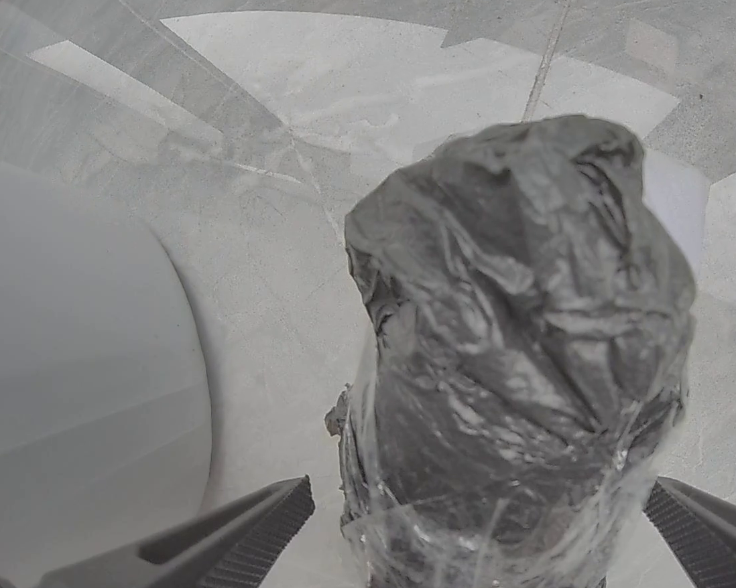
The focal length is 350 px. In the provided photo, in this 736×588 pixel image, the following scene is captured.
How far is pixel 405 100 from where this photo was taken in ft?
0.402

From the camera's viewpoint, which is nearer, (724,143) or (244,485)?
(724,143)

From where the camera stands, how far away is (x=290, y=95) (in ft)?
0.443

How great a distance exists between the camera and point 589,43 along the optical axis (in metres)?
0.097

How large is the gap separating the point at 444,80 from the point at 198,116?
0.367 feet

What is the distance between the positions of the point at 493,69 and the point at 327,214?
0.084 m

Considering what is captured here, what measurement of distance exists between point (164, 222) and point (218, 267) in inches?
1.64

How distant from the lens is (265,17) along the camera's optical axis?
0.455 ft

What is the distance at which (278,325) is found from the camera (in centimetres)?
13.7

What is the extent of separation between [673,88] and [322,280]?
15.6cm

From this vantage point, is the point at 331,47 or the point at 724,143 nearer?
the point at 724,143

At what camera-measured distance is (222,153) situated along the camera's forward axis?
0.478 ft

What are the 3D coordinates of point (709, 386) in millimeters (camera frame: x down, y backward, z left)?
(35, -85, -125)

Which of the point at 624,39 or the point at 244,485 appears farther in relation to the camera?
the point at 244,485

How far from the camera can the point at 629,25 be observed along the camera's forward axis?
0.090 meters

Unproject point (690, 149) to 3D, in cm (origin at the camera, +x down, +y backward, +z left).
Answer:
(-5.8, -8.7, -11.6)

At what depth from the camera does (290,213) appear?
13.6 cm

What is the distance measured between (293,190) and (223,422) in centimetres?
10.3

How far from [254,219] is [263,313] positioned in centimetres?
3.7

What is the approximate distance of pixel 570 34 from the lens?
0.328 feet

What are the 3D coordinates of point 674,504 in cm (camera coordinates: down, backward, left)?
(5.2, -5.2, -7.0)
